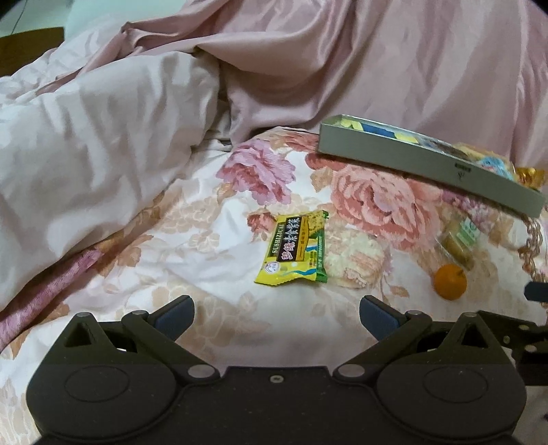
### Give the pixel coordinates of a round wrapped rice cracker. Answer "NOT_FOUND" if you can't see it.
(353, 262)

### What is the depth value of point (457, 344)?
61mm

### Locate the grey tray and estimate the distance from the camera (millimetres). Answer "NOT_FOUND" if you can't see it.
(404, 156), 260mm

